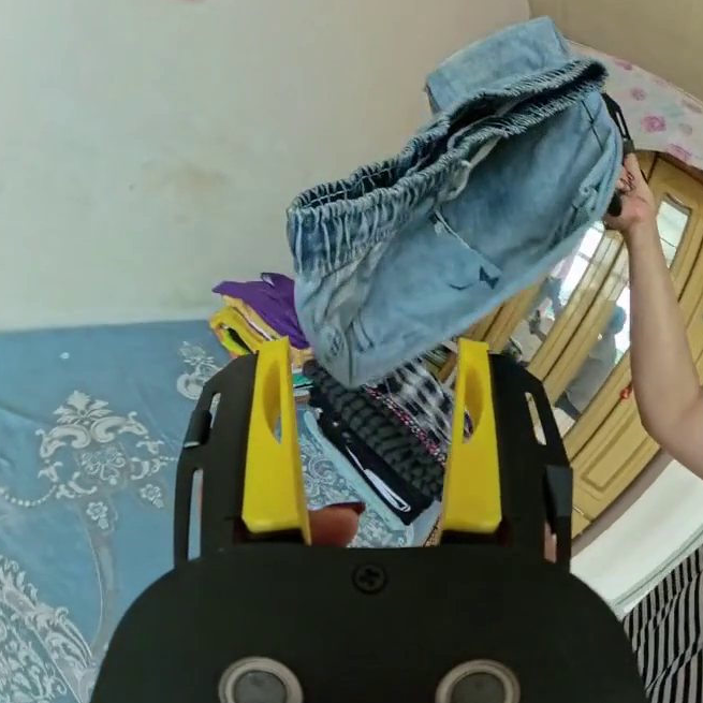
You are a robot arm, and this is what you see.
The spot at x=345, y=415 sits 66 cm from the camera.
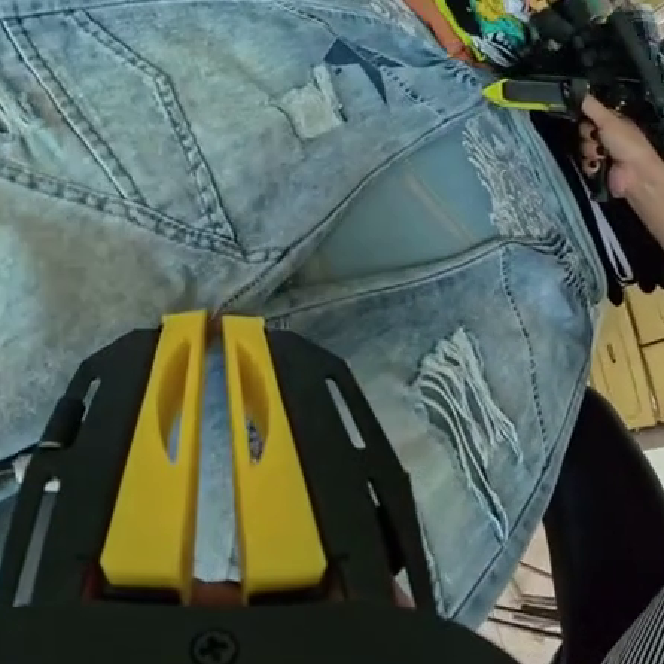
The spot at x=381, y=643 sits 5 cm from the camera.
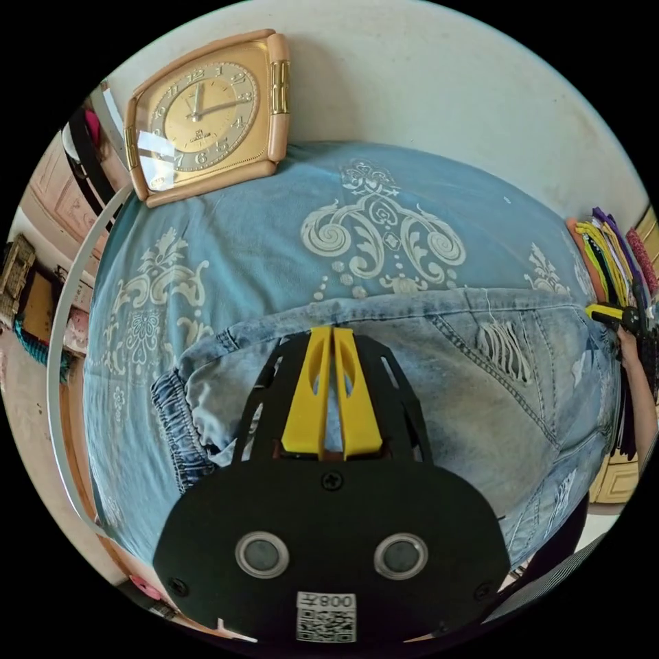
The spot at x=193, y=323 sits 21 cm from the camera.
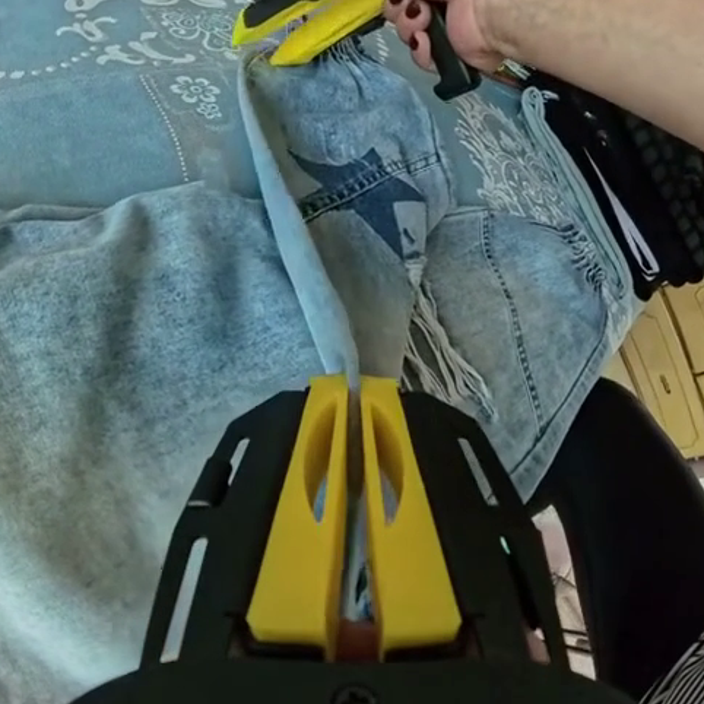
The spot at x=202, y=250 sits 19 cm from the camera.
